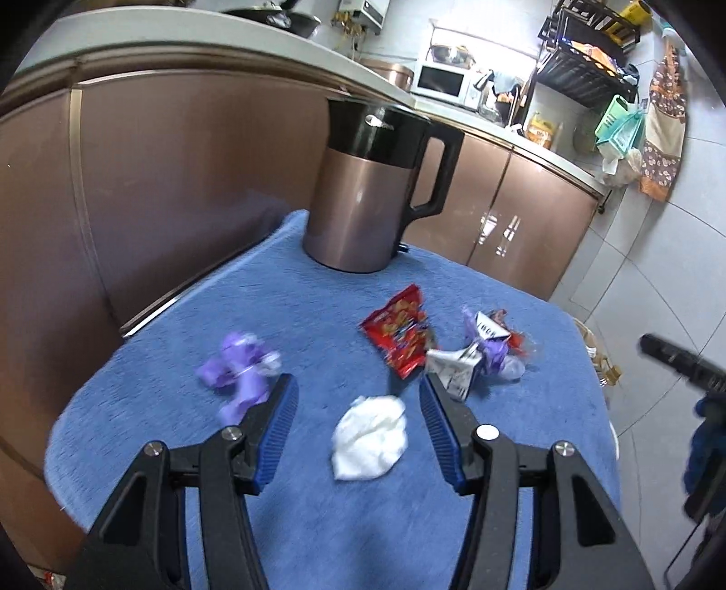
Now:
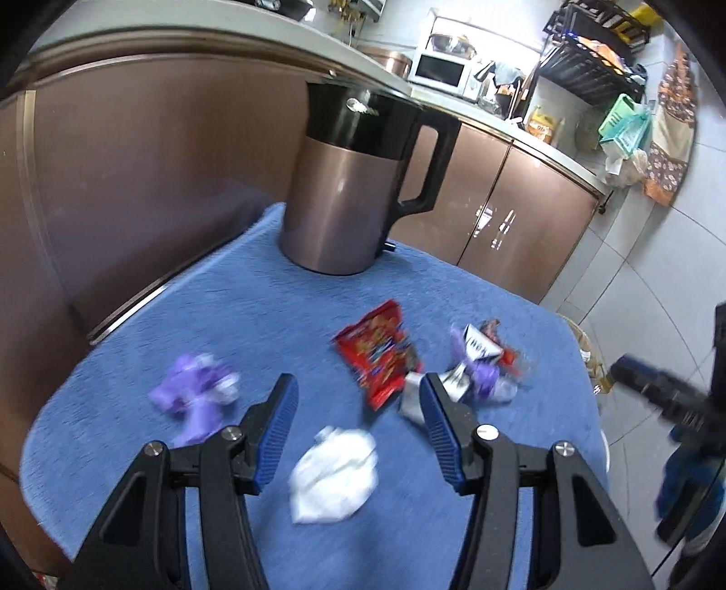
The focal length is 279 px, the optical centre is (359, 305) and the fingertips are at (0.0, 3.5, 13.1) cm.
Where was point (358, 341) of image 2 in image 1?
[383, 325]
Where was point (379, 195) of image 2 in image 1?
[393, 201]
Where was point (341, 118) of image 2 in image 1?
[360, 132]
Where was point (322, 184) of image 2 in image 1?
[343, 192]
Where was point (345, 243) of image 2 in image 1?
[364, 245]
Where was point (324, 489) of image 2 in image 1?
[362, 447]
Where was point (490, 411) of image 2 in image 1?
[501, 388]
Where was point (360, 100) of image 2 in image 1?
[376, 115]
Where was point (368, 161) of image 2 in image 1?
[383, 170]
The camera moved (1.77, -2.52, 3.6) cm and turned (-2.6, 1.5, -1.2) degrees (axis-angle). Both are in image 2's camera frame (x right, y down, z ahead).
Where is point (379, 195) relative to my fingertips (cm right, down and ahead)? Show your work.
Same point in image 1: (393, 201)
Lens distortion: too large to triangulate
Depth ≈ 31.7 cm
Right of the camera ≈ 2.4 cm
Down from the camera ≈ -13.2 cm
Offset = (right, down, depth) − fingertips = (2.4, -13.2, 31.7) − (0.0, 3.5, 13.1) = (2.4, -16.7, 18.6) cm
Would closing now pinch that exact spot? no
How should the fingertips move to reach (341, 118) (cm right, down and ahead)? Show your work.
Same point in image 1: (360, 132)
Lens distortion: too large to triangulate
Depth ≈ 24.7 cm
Right of the camera ≈ -1.9 cm
Down from the camera ≈ -19.8 cm
Offset = (right, down, depth) − fingertips = (-1.9, -19.8, 24.7) − (0.0, 3.5, 13.1) = (-1.9, -23.3, 11.6) cm
Would closing now pinch that exact spot? no
